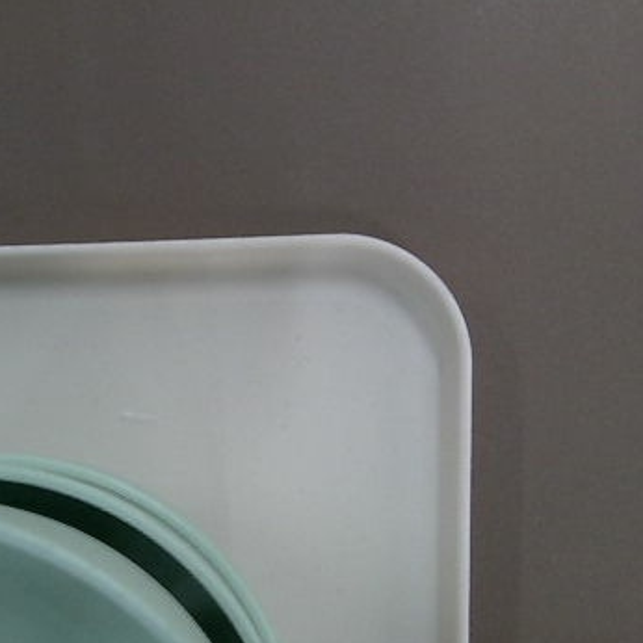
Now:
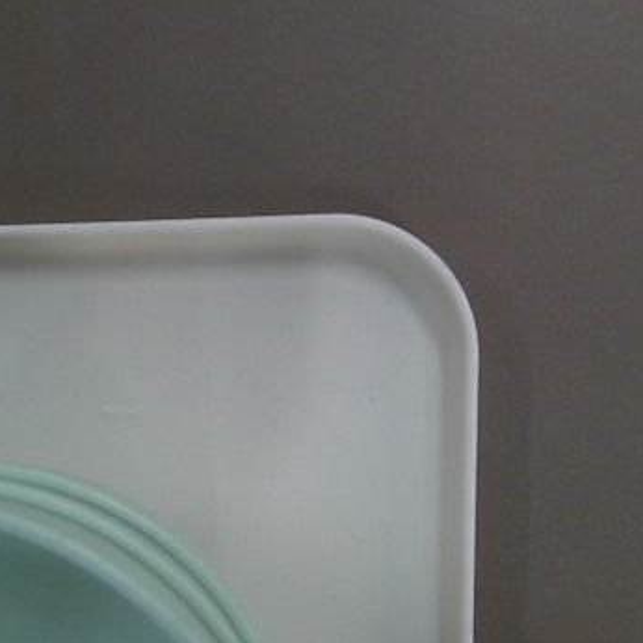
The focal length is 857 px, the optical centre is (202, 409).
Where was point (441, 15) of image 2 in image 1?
[436, 49]
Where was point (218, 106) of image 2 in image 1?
[229, 134]
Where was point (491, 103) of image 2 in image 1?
[483, 130]
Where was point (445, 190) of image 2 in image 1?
[440, 211]
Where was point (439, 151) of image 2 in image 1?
[435, 175]
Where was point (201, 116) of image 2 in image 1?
[214, 143]
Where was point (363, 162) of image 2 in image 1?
[364, 185]
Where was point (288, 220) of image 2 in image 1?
[295, 239]
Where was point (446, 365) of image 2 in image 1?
[442, 373]
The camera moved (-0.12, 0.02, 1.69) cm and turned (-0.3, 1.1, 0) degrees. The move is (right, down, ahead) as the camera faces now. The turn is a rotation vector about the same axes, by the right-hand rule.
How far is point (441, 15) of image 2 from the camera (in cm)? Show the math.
Same point in image 1: (436, 49)
Lens distortion: small
Corrected for the turn = (436, 49) rotated by (0.3, -1.1, 0) degrees = (419, 46)
Disparity in y = 46 − 15 = 31 px
Pixels from centre = 46 − 409 = -363 px
Depth = (focal length × move down − pixels from centre × move ahead) / disparity = (857 × 0.02 − (-363) × 1.69) / 31 = (17.14 − (-613.47)) / 31 = 630.61 / 31 = 20.3 cm
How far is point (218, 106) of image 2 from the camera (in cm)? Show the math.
Same point in image 1: (229, 134)
Lens distortion: small
Corrected for the turn = (229, 134) rotated by (0.3, -1.1, 0) degrees = (213, 129)
Disparity in y = 129 − 106 = 23 px
Pixels from centre = 129 − 409 = -280 px
Depth = (focal length × move down − pixels from centre × move ahead) / disparity = (857 × 0.02 − (-280) × 1.69) / 23 = (17.14 − (-473.2)) / 23 = 490.34 / 23 = 21.3 cm
